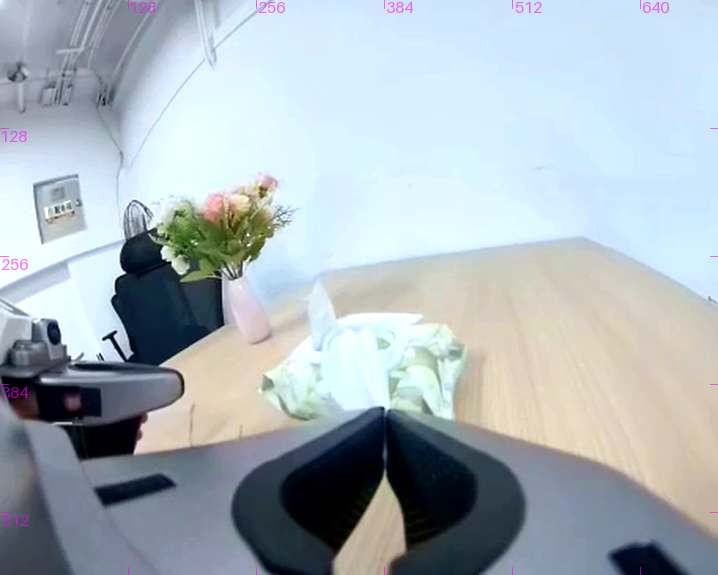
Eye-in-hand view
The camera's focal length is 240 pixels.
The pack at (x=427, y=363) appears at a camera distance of 17 cm.
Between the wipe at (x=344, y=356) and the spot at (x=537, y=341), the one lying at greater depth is the spot at (x=537, y=341).
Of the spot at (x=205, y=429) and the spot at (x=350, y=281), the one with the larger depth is the spot at (x=350, y=281).
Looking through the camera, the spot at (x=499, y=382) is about 18 cm away.
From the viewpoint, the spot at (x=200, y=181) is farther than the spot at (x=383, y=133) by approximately 50 cm.
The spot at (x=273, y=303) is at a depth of 70 cm.
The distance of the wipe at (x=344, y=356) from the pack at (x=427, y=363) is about 6 cm.
